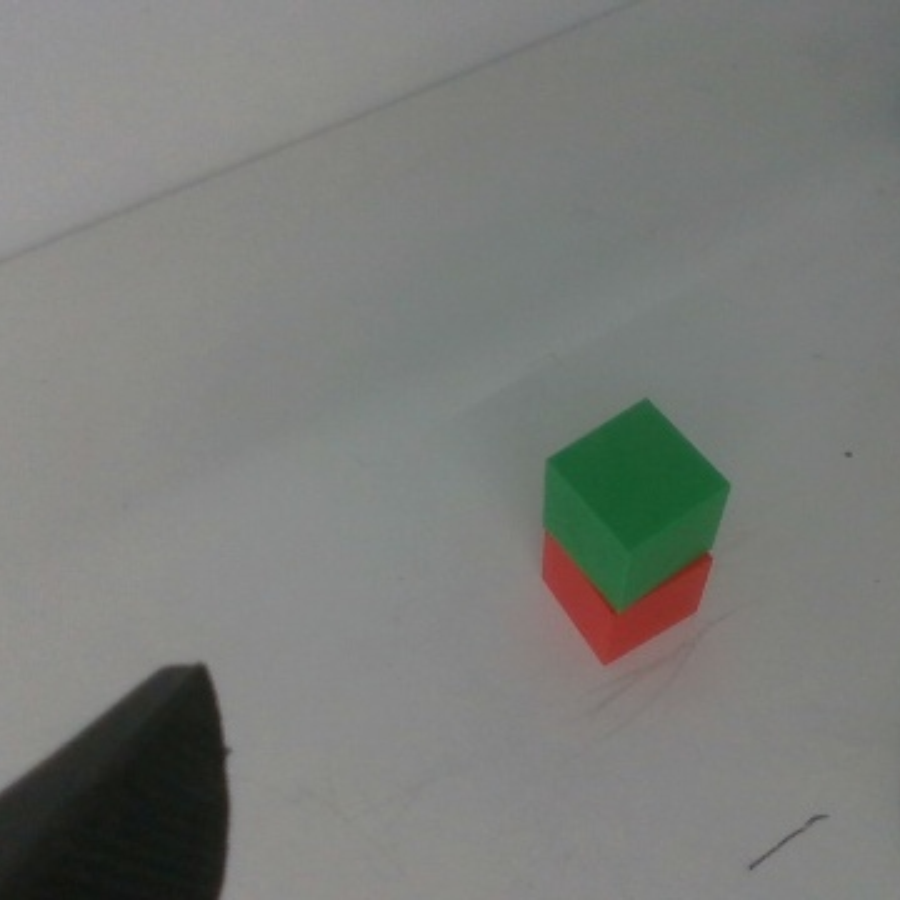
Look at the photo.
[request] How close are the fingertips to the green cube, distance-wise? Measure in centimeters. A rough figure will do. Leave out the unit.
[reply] 29
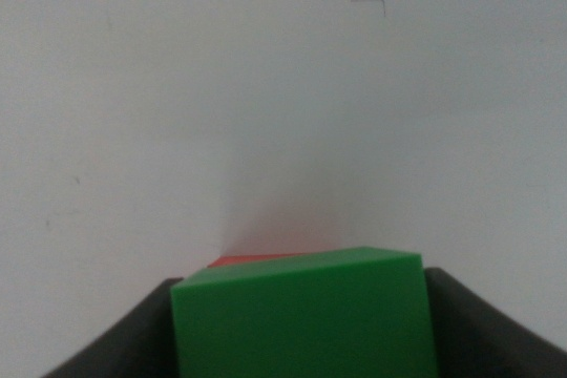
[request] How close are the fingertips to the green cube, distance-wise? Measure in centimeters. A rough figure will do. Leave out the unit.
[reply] 2
